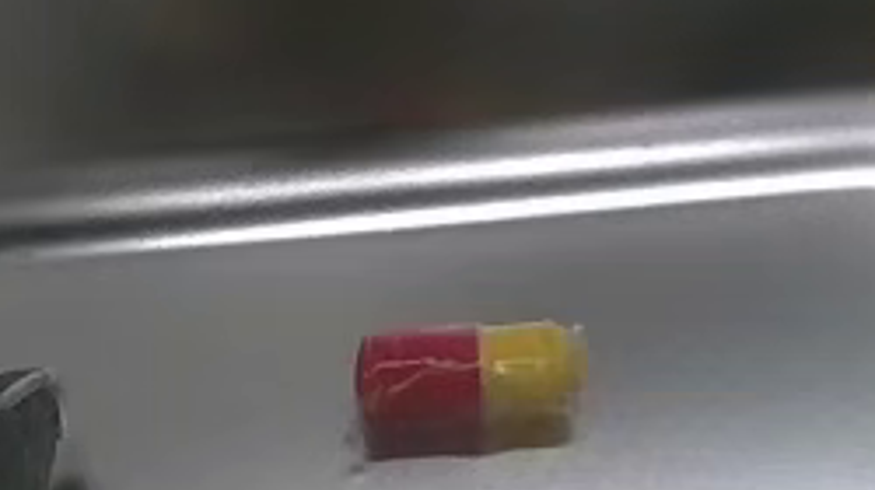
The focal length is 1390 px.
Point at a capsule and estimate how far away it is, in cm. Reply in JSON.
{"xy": [439, 386], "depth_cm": 10.5}
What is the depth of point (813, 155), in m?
0.121
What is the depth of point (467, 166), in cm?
12.1
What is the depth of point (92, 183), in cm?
11.9
